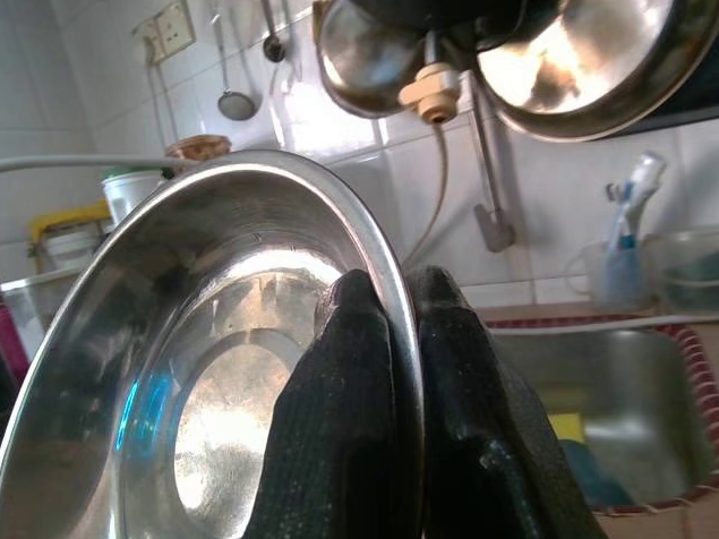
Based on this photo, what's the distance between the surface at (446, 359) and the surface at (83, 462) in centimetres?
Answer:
16.1cm
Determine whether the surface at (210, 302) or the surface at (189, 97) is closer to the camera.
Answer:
the surface at (210, 302)
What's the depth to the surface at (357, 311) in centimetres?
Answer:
7.5cm
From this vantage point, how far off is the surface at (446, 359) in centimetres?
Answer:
6.7cm
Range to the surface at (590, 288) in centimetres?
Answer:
56.9cm
